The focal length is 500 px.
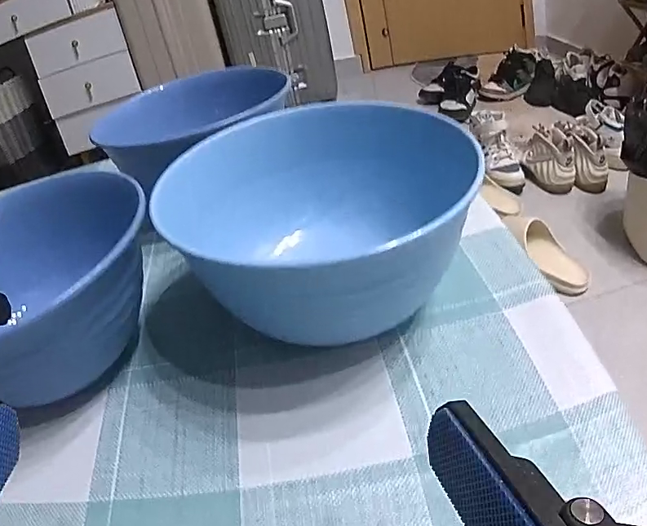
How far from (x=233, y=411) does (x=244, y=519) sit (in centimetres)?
6.0

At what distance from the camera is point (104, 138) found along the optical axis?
36.0 cm

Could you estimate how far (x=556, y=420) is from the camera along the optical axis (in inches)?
7.93

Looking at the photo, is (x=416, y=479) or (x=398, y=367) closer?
(x=416, y=479)

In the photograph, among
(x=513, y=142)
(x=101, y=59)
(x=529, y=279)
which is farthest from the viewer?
(x=101, y=59)

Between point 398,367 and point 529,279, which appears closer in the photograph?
point 398,367

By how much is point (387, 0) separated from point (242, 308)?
2.12m

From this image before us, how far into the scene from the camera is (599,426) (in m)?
0.19

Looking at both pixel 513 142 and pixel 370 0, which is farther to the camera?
pixel 370 0

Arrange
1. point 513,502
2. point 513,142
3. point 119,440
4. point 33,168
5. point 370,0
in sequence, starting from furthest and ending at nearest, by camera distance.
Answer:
point 370,0 > point 33,168 > point 513,142 > point 119,440 > point 513,502

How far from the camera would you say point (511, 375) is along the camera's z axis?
0.23 m

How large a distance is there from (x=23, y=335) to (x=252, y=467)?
11.3cm

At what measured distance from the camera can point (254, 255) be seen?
298mm

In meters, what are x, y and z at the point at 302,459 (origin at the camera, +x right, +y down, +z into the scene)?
(-0.007, 0.085, 0.206)

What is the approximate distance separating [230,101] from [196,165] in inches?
7.16

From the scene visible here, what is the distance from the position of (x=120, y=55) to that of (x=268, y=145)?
4.758 feet

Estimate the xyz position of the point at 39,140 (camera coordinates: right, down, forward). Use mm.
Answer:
(-1064, -479, 1645)

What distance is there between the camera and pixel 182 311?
0.30 m

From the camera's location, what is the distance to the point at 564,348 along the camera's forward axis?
23.3cm

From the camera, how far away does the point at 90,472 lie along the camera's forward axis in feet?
0.68

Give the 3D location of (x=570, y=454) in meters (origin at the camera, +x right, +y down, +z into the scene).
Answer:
(0.110, 0.080, 0.186)

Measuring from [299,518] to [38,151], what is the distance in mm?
1883

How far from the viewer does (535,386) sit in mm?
219
